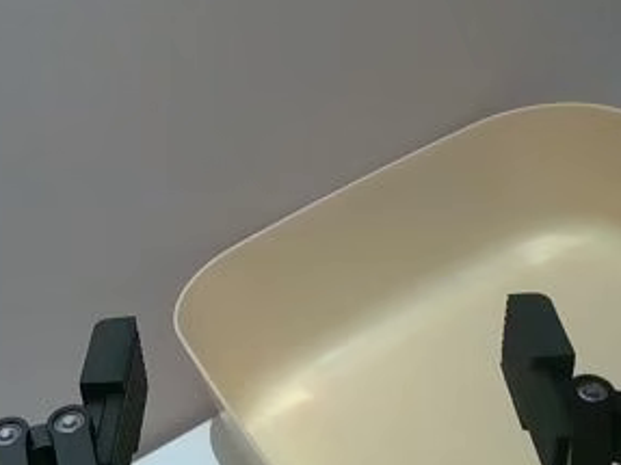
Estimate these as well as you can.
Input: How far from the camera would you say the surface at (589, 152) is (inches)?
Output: 17.5
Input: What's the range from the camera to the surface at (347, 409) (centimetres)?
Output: 38.5
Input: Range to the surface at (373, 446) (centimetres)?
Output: 36.5
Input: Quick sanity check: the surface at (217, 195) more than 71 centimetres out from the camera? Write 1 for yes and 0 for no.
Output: 0
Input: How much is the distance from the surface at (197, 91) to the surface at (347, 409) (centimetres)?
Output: 15.6
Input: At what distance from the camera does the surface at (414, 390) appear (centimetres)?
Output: 38.9
